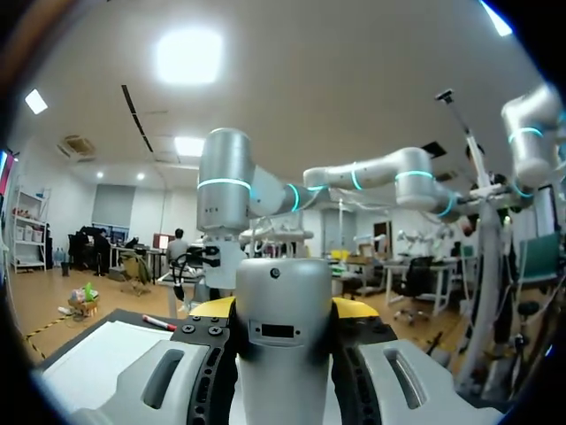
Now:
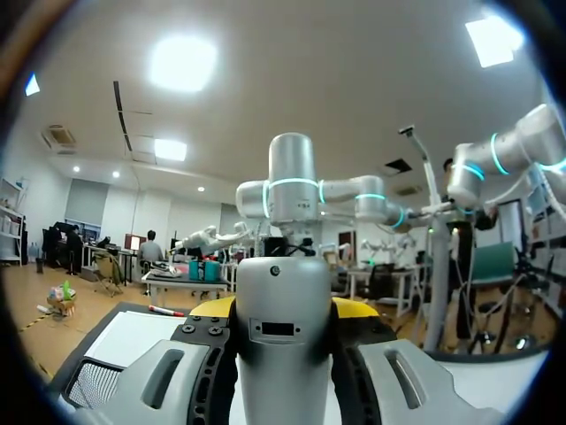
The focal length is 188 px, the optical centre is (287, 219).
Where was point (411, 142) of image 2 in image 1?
[451, 110]
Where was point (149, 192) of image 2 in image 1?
[177, 191]
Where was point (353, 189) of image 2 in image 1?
[391, 167]
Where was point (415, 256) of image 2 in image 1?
[451, 247]
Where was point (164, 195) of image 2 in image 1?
[191, 193]
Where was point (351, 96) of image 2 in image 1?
[374, 72]
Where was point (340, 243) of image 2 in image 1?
[375, 234]
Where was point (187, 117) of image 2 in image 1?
[203, 111]
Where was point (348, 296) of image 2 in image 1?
[384, 291]
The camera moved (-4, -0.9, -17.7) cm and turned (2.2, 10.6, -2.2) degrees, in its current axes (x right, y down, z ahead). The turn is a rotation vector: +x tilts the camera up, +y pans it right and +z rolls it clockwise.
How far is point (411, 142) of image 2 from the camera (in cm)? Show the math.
Match in image 1: (451, 110)
Lens distortion: too large to triangulate
Depth: about 74.8 cm
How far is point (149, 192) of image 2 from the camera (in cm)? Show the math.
Match in image 1: (177, 191)
Lens distortion: too large to triangulate
Depth: about 385.3 cm
